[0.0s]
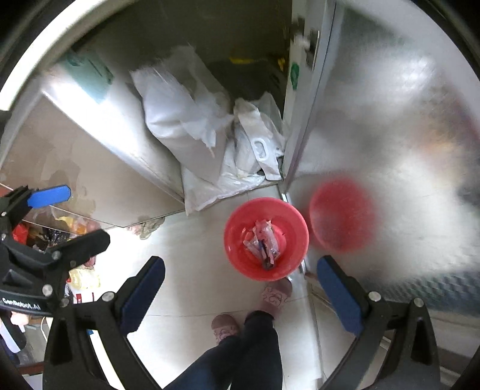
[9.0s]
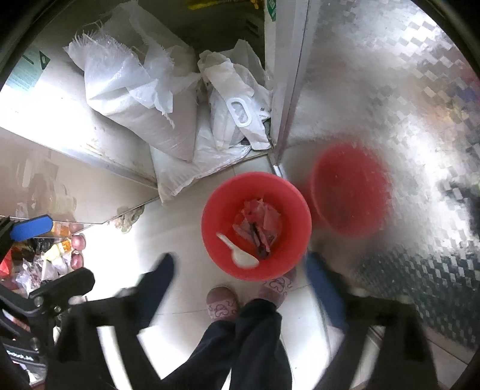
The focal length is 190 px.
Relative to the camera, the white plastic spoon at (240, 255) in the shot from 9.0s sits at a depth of 16 in.
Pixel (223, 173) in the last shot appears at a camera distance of 24 in.
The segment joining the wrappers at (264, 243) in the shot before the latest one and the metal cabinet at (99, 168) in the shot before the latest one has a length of 21 in.
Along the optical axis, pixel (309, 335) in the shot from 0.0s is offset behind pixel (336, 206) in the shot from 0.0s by 11 in.
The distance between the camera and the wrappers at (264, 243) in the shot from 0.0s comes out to 24 in.
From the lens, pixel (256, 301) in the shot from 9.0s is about 19 in away.
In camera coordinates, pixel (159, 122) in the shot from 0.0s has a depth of 13 in.
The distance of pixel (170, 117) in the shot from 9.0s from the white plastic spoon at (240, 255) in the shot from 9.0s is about 13 in.
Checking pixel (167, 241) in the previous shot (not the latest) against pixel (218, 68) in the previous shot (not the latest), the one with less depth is pixel (218, 68) in the previous shot (not the latest).
